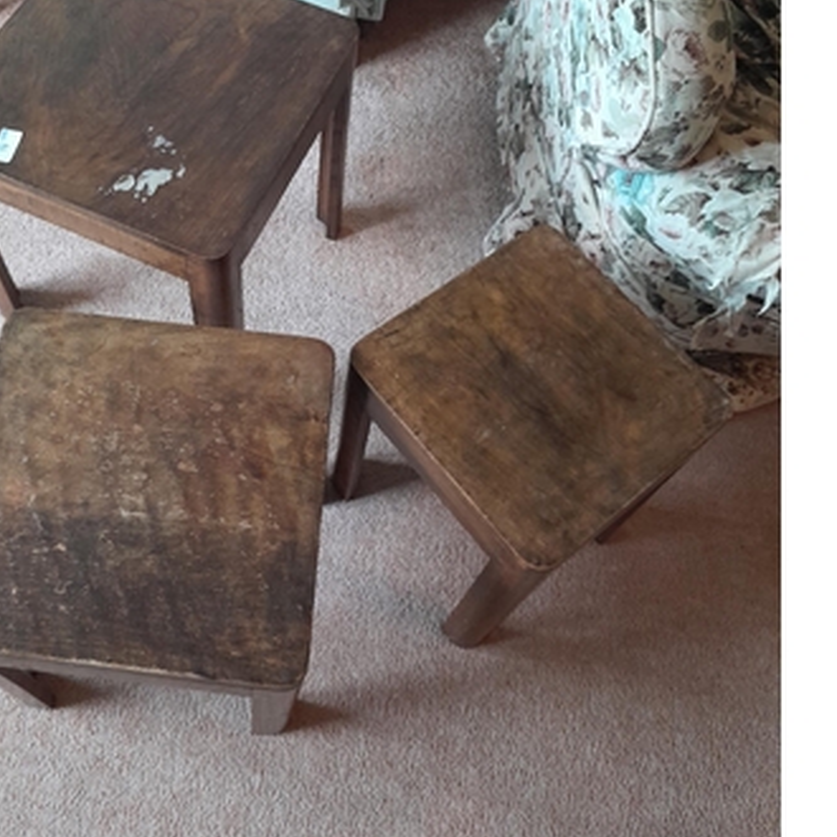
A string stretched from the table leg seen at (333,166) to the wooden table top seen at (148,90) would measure 0.33 meters.
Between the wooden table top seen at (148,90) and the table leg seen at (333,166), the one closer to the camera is the wooden table top.
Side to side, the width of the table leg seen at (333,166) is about 0.03 meters.
